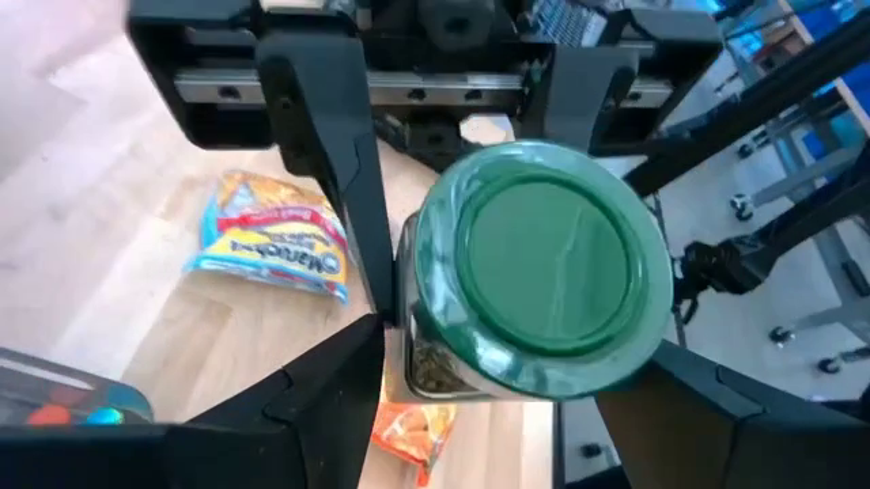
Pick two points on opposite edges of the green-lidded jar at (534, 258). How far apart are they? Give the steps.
Actual size ~ 4.3 cm
Edges: (533, 141), (536, 397)
Apparent size = sqrt((536 - 533)**2 + (397 - 141)**2) = 256 px
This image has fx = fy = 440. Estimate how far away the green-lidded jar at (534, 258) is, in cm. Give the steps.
Depth = focal length * actual size / apparent size = 440 * 4.3 / 256 = 7.4 cm
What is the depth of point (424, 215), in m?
0.072
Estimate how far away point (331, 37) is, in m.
0.118
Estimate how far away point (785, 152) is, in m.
3.690
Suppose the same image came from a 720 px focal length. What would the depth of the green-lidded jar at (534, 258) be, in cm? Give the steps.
Depth = focal length * actual size / apparent size = 720 * 4.3 / 256 = 12.1 cm
